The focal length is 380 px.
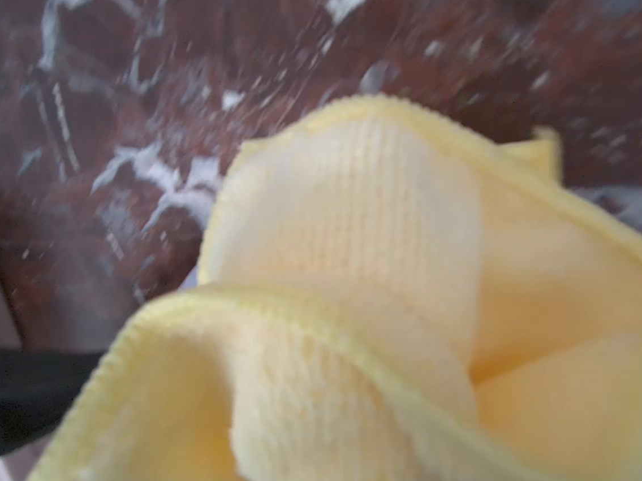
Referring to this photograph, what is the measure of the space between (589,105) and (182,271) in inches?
6.19

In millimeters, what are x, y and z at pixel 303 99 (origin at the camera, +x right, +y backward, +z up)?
(-5, -126, 44)

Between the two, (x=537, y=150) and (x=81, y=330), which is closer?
(x=537, y=150)

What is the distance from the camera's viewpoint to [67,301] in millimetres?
202

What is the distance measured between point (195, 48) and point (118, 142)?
0.05m

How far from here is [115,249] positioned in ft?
0.59

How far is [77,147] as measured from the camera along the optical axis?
16.8 centimetres

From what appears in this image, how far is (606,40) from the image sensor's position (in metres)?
0.09

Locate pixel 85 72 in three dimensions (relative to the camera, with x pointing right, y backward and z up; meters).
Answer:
(-0.090, -0.154, 0.061)

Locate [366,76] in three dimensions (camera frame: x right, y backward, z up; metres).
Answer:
(0.014, -0.116, 0.048)

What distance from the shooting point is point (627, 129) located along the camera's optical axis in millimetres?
96

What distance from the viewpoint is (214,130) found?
0.466 ft

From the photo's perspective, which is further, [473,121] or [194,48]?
[194,48]

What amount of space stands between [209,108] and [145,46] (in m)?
0.03

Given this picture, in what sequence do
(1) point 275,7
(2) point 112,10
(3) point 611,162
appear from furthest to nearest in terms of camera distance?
(2) point 112,10
(1) point 275,7
(3) point 611,162

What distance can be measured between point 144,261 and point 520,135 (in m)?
0.16

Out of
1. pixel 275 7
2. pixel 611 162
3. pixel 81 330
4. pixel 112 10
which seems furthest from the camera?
pixel 81 330

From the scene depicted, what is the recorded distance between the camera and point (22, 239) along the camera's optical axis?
0.20 metres

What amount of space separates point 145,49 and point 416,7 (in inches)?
3.82

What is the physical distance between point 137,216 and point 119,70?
0.176 feet

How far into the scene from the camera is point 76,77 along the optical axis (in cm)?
15.7

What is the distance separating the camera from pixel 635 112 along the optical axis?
9.4 cm
